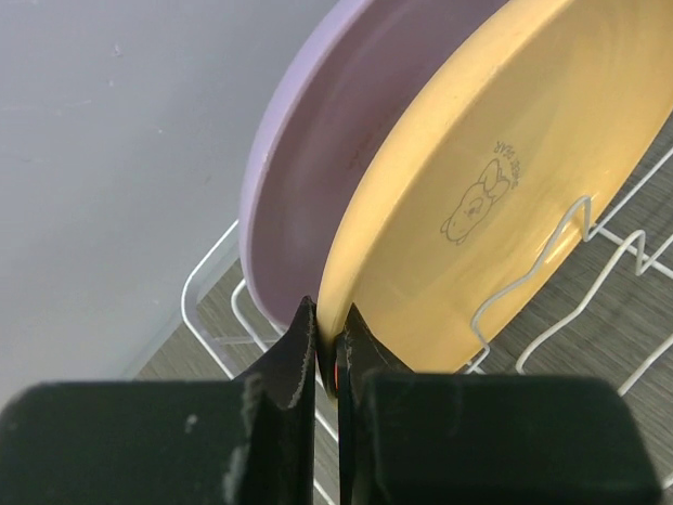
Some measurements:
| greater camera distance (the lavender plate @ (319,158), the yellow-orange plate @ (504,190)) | The yellow-orange plate |
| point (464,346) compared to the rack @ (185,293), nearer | Point (464,346) |
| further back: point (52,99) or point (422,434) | Point (52,99) |
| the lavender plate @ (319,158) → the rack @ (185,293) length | 0.253 m |
